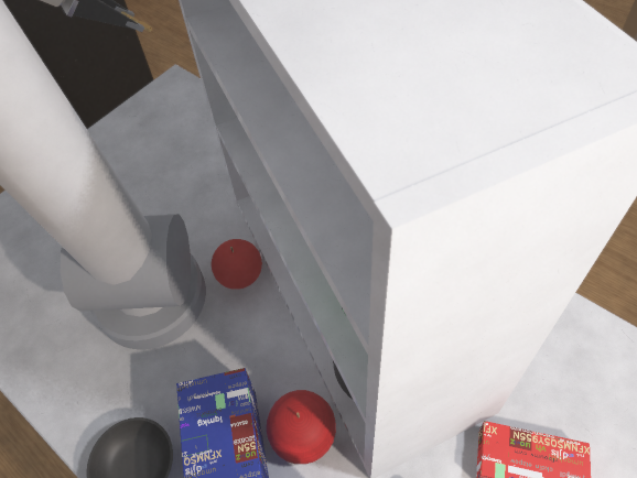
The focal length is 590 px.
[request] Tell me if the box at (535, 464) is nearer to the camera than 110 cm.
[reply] Yes.
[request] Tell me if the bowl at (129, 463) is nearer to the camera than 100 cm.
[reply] Yes.
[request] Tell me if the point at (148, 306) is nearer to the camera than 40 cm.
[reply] No.
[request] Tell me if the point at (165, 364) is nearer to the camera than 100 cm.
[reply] Yes.
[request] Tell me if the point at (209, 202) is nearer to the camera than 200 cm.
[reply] Yes.
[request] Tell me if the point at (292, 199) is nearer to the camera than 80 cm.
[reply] Yes.
